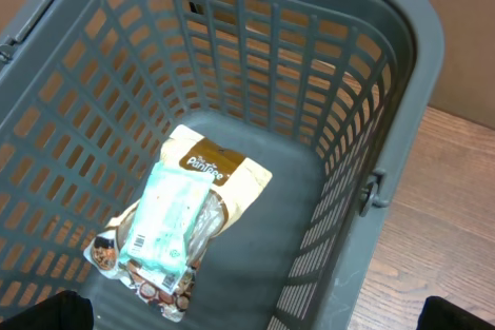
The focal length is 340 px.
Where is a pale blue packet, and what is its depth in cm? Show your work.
Location: (178, 186)
Endpoints: (146, 278), (187, 169)
Span in pixels = sqrt((187 - 146)^2 + (278 - 169)^2) = 116 px
Real span ≈ 14.0 cm
Distance from the camera = focal length * real span / span in pixels = 340 * 14.0 / 116 = 41.0 cm
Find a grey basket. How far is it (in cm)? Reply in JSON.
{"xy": [297, 78], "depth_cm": 35.9}
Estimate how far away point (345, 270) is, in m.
0.189
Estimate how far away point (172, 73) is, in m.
0.419
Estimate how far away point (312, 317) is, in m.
0.191
